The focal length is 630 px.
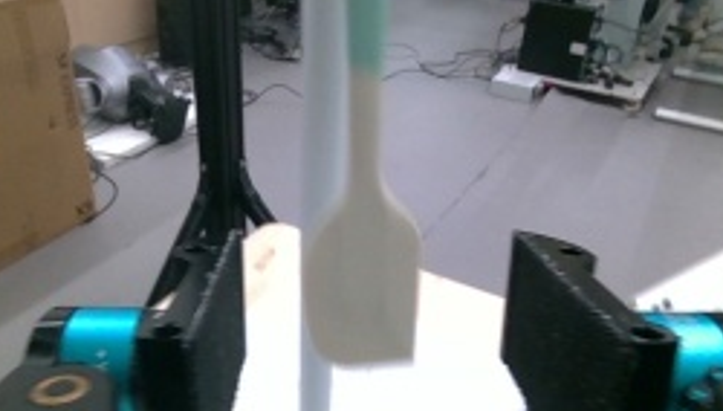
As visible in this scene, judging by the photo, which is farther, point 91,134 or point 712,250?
point 91,134

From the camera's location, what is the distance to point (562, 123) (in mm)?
2831

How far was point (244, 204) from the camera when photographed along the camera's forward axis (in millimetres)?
1481

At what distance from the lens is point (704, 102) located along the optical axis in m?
3.214

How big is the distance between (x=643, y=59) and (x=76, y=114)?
2997 millimetres

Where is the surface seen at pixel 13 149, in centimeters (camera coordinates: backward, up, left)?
(-155.3, 14.5, 89.2)

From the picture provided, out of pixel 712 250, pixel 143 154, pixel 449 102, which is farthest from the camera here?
pixel 449 102

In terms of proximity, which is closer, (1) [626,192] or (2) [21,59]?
(2) [21,59]

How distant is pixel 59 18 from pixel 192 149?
2.638ft

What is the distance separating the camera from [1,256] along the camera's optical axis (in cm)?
159.4

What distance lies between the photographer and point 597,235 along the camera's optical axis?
1.998 m

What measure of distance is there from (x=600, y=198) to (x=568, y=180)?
14.4 cm

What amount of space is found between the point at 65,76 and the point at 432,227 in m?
1.143

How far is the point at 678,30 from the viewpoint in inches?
151.23

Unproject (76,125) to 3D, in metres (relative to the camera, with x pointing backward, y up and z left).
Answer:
(-1.734, 0.225, 0.805)

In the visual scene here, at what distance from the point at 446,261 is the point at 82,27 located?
82.50 inches

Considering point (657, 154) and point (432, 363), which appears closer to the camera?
point (432, 363)

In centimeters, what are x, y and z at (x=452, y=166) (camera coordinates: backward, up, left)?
(-237.0, 14.0, -33.1)

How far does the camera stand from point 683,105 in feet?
10.297

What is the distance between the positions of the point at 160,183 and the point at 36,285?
0.619 meters

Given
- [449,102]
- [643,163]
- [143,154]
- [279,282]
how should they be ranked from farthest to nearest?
[449,102] > [643,163] > [143,154] > [279,282]

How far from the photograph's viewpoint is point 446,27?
13.884ft

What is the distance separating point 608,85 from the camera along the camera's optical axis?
317.4cm
